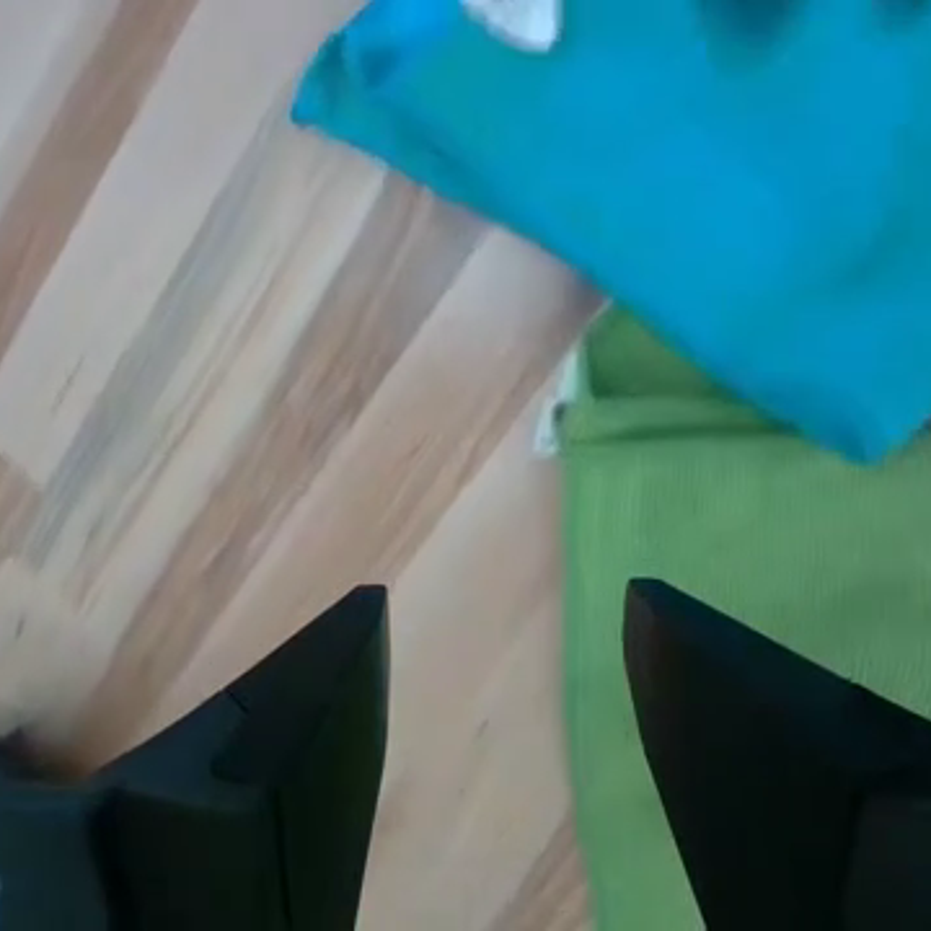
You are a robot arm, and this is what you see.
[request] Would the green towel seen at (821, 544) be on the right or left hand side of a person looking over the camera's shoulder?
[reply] Right
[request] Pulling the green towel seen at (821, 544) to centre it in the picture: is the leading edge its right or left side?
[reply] Left
